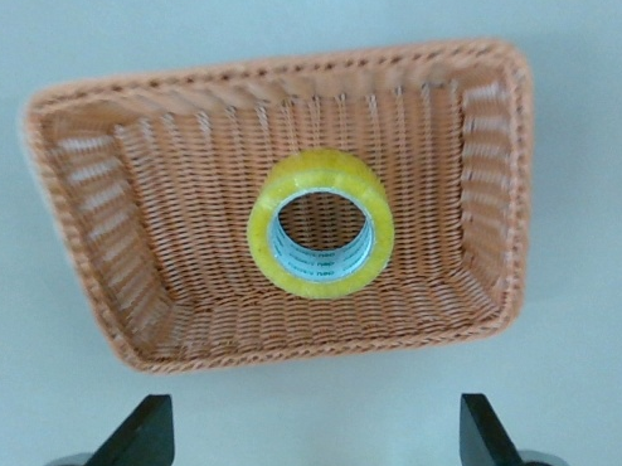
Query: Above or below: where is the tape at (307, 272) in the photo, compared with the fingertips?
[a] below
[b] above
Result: [b] above
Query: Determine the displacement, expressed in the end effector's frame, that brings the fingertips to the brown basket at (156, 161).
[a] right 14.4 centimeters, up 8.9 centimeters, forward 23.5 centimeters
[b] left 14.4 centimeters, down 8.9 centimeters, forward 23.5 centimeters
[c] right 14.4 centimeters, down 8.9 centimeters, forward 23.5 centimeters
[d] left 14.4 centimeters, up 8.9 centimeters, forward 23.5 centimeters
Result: [d] left 14.4 centimeters, up 8.9 centimeters, forward 23.5 centimeters
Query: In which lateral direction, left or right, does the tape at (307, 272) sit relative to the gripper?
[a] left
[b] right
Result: [a] left
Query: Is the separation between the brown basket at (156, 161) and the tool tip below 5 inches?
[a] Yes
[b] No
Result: [b] No
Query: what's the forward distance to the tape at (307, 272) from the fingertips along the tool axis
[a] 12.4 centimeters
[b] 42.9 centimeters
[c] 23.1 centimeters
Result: [c] 23.1 centimeters
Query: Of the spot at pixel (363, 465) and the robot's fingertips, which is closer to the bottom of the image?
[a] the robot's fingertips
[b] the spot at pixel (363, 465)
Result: [b] the spot at pixel (363, 465)
